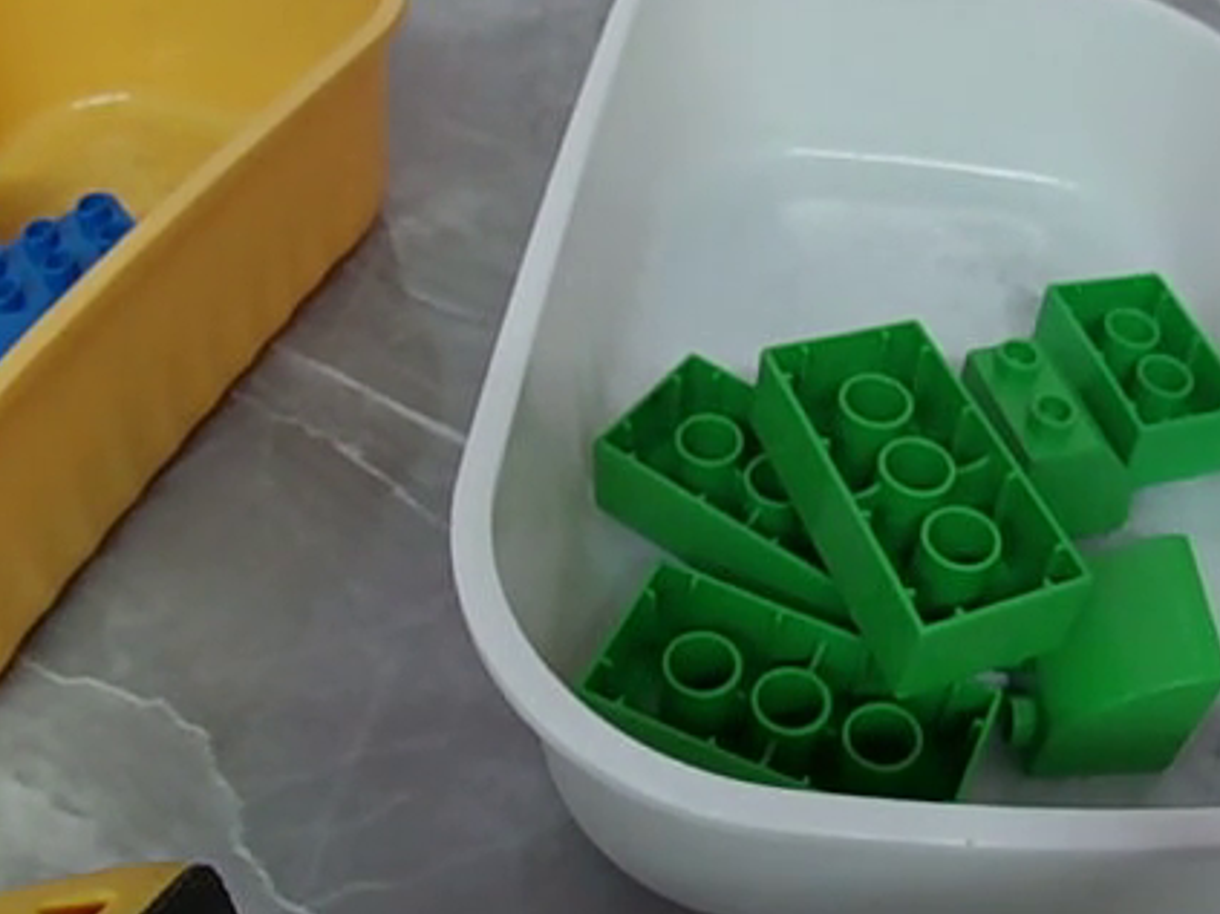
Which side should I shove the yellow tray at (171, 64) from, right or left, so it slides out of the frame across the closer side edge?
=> right
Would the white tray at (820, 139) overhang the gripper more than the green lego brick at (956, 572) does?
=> yes
